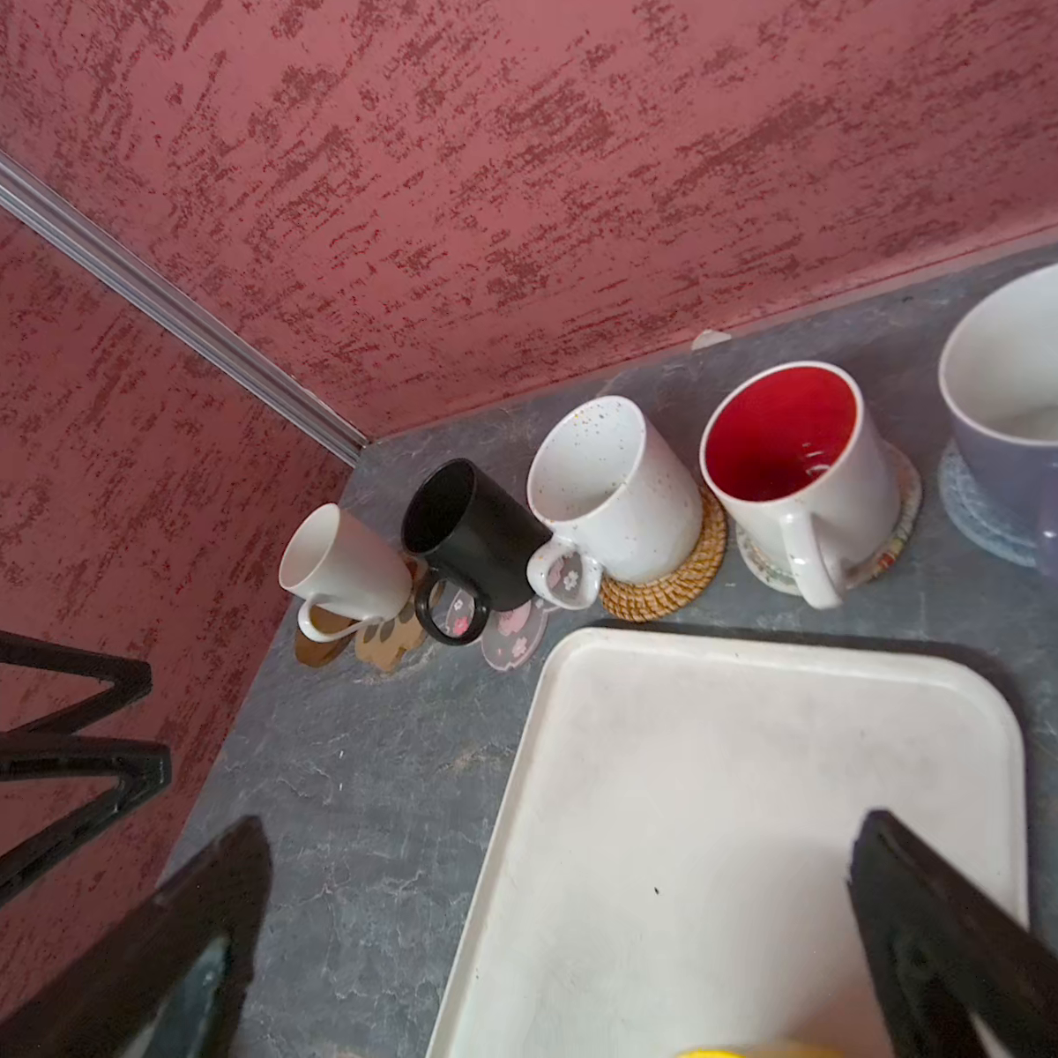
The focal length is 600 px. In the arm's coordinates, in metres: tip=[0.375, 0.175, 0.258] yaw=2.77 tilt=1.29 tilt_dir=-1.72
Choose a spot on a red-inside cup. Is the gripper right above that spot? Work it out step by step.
Red-inside cup: pixel (783, 428)
Going straight down, the gripper lands at: (913, 995)
Gap right in the picture ≈ 0.039 m, ignoring height (the point only appears left of the landing spot because of the viewpoint)
Gap up in the picture ≈ 0.242 m
Picture right, in the arm's axes = (cos(yaw), sin(yaw)) = (cos(2.77), sin(2.77)) = (-0.932, 0.363)
Picture up, in the arm's axes = (-sin(yaw), cos(yaw)) = (-0.363, -0.932)
Move = gap right × picture right + gap up × picture up = 0.039 × (-0.932, 0.363) + 0.242 × (-0.363, -0.932) = (-0.124, -0.211) m
New position = tip + move = (0.375, 0.175) + (-0.124, -0.211) = (0.251, -0.036) m
Length of the move = √((-0.124)² + (-0.211)²) = 0.245 m
Lined up (within 0.02 m)? 0.245 ≥ 0.02, so no
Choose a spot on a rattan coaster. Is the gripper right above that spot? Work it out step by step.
Rattan coaster: pixel (653, 600)
Going straight down, the gripper lands at: (913, 995)
Gap right in the picture ≈ -0.082 m
Gap up in the picture ≈ 0.206 m
Picture right, in the arm's axes = (cos(yaw), sin(yaw)) = (cos(2.77), sin(2.77)) = (-0.932, 0.363)
Picture up, in the arm's axes = (-sin(yaw), cos(yaw)) = (-0.363, -0.932)
Move = gap right × picture right + gap up × picture up = -0.082 × (-0.932, 0.363) + 0.206 × (-0.363, -0.932) = (0.002, -0.222) m
New position = tip + move = (0.375, 0.175) + (0.002, -0.222) = (0.377, -0.047) m
Length of the move = √(0.002² + (-0.222)²) = 0.222 m
Lined up (within 0.02 m)? 0.222 ≥ 0.02, so no
